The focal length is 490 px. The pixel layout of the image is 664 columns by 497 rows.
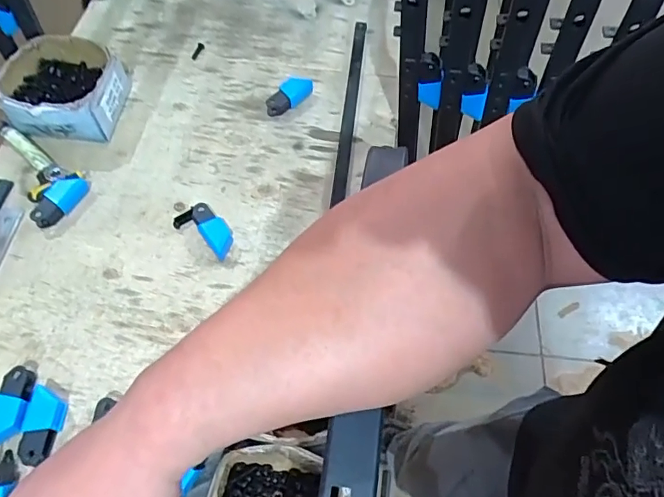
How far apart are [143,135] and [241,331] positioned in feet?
2.377

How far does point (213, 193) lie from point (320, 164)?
0.595 ft

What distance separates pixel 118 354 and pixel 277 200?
314 mm

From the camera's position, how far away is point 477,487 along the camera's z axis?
62.0cm

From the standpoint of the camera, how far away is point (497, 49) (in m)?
0.701

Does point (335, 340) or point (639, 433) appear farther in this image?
point (639, 433)

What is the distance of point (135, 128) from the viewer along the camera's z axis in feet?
2.871

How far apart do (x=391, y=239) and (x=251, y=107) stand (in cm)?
73.8

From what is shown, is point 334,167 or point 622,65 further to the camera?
point 334,167

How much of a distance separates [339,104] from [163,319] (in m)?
0.498

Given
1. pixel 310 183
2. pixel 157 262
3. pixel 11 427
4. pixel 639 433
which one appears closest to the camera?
pixel 639 433

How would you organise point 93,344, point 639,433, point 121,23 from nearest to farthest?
point 639,433
point 93,344
point 121,23

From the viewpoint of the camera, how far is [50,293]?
68.6cm

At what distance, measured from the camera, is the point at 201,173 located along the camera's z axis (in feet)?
2.662

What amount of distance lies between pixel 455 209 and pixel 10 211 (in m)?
0.771

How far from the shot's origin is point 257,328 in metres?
0.244

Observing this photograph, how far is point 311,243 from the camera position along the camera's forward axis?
10.38 inches

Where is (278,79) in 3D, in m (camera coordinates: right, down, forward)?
(-0.104, -0.330, 0.959)

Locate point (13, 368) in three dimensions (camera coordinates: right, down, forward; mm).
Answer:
(-394, 148, 607)

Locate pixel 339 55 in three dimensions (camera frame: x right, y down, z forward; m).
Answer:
(0.015, -0.397, 1.011)

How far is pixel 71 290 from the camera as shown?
27.00 inches

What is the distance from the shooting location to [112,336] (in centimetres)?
65.2

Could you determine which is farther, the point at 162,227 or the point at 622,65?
the point at 162,227
